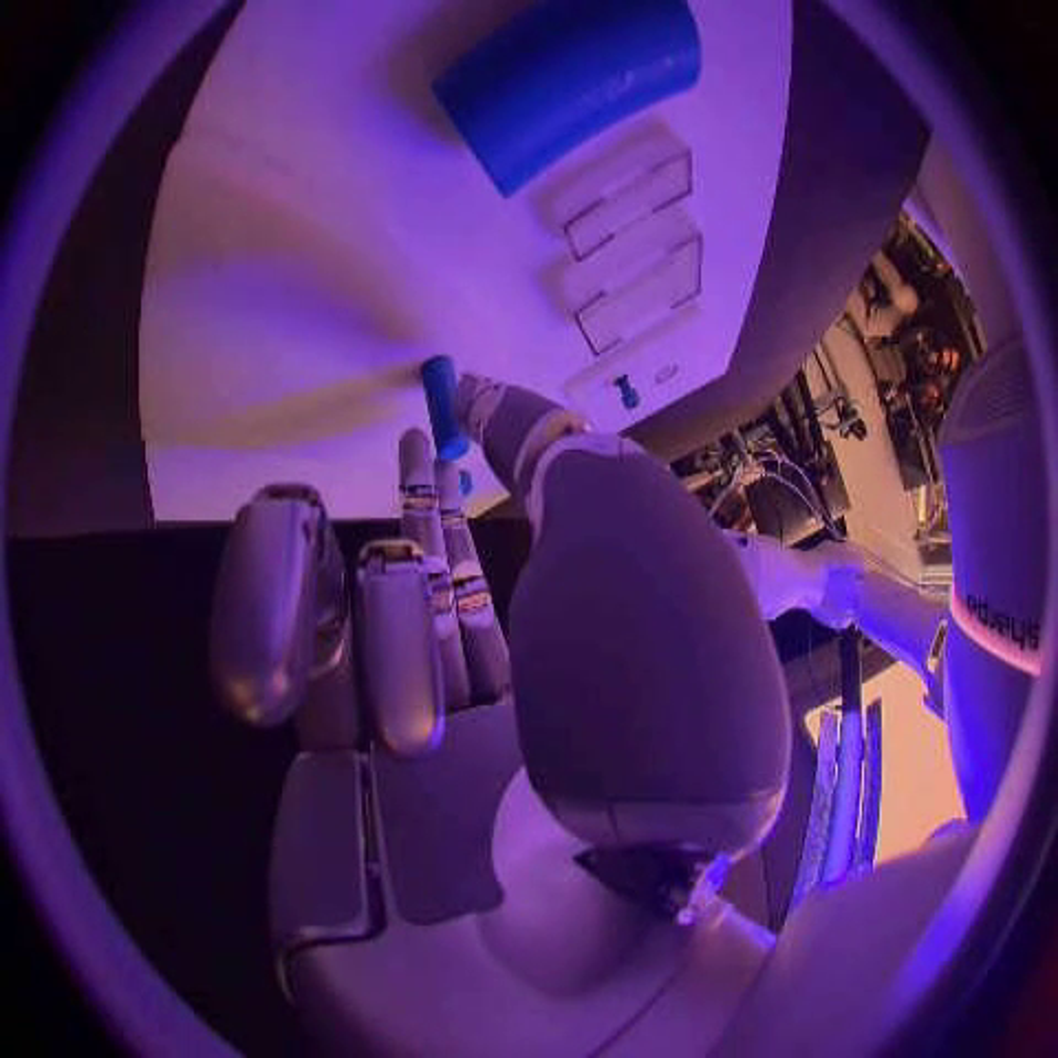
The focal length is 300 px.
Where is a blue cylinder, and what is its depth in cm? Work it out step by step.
Location: (439, 373)
Endpoints: (435, 359), (454, 458)
Size in the image = sqrt((454 - 435)^2 + (458 - 359)^2) = 101 px
Actual size: about 4.2 cm
Distance = focal length * actual size / size in the image = 300 * 4.2 / 101 = 12.5 cm
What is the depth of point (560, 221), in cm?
9.6
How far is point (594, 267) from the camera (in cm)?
10.8
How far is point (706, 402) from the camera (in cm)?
36.1
